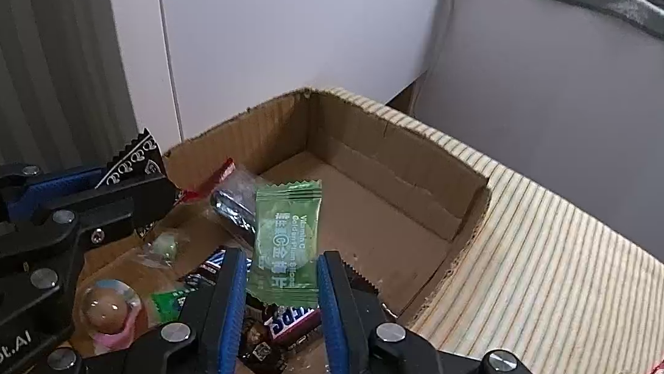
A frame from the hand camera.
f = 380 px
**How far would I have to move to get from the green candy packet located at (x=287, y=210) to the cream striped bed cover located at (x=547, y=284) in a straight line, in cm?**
about 22.6 cm

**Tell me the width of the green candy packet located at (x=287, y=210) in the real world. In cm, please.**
about 2.0 cm

